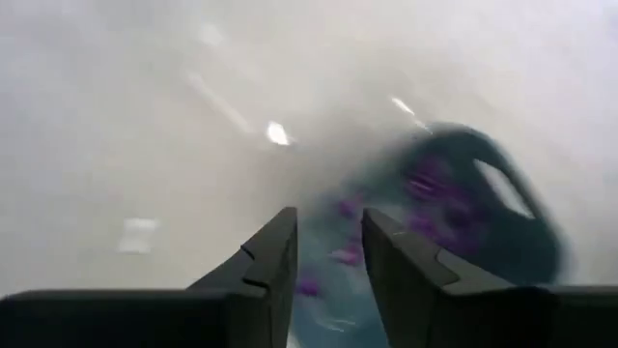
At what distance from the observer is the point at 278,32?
201mm

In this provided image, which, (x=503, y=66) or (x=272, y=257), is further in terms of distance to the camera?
(x=503, y=66)

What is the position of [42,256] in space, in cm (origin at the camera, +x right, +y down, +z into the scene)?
(-20.4, 6.5, 23.9)

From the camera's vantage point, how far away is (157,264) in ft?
0.759

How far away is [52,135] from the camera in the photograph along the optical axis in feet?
0.735

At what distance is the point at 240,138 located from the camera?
0.212 meters

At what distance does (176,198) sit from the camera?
22.3 cm

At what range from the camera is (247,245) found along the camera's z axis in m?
0.077

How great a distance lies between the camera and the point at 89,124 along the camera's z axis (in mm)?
220

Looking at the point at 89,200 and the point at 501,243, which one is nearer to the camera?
the point at 501,243

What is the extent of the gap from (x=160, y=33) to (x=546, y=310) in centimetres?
23.7

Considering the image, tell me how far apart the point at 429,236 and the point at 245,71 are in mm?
159

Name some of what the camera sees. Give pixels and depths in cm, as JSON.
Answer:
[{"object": "grey-blue bin", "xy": [502, 241], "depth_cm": 17.4}]

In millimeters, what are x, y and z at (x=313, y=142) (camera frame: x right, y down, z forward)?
(4, -20, 208)

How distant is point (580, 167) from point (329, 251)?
167 millimetres

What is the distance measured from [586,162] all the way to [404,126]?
11.5cm

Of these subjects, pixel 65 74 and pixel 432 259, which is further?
pixel 65 74

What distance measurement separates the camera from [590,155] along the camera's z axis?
0.194 meters
